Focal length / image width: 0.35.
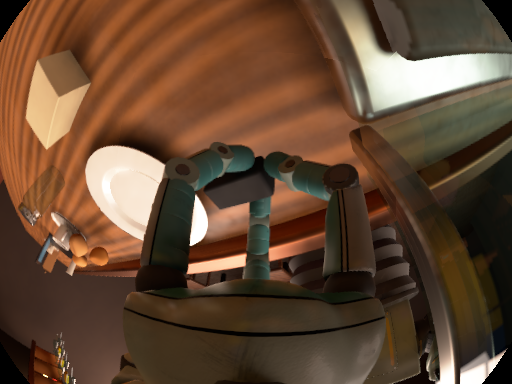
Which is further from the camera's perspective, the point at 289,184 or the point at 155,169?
the point at 155,169

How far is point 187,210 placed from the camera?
0.068 metres

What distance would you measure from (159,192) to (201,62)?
0.152m

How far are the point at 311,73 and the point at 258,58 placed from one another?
5.5 cm

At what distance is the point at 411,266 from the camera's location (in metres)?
3.581

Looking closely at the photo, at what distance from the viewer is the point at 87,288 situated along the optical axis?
184.7 centimetres

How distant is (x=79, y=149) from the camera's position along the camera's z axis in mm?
202

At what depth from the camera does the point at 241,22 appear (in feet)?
0.372

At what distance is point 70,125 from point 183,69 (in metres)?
0.231

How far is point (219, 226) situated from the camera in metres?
0.322

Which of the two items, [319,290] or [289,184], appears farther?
[319,290]

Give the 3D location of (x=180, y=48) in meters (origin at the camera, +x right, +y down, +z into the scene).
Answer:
(-0.076, -0.145, 0.128)

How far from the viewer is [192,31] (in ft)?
0.383

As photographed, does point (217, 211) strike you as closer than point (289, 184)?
No

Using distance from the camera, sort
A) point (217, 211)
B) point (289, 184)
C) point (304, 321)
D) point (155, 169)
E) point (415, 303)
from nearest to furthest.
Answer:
point (304, 321) → point (289, 184) → point (155, 169) → point (217, 211) → point (415, 303)

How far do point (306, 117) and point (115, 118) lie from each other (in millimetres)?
247

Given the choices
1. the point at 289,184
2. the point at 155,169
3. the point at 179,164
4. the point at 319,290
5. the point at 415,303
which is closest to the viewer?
the point at 179,164

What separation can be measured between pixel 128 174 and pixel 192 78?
185mm

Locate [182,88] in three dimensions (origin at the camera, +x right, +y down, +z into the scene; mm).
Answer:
(-79, -112, 160)

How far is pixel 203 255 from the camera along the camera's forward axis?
1.146ft

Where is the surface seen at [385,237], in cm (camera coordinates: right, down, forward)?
(30.4, 10.7, 33.4)

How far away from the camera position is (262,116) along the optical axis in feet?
0.602

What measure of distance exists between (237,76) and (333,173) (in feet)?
0.466
